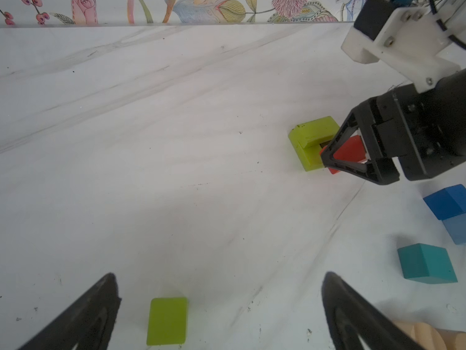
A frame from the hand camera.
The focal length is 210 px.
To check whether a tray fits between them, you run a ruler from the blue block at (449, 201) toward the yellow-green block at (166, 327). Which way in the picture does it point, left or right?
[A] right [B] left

[B] left

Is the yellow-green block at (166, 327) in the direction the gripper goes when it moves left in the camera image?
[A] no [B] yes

[B] yes

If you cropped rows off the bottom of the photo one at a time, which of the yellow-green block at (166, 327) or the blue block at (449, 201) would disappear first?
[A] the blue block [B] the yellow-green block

[B] the yellow-green block

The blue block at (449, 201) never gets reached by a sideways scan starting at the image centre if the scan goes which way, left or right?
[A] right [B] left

[B] left

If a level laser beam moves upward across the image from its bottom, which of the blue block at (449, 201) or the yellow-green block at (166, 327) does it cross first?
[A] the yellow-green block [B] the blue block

[A] the yellow-green block

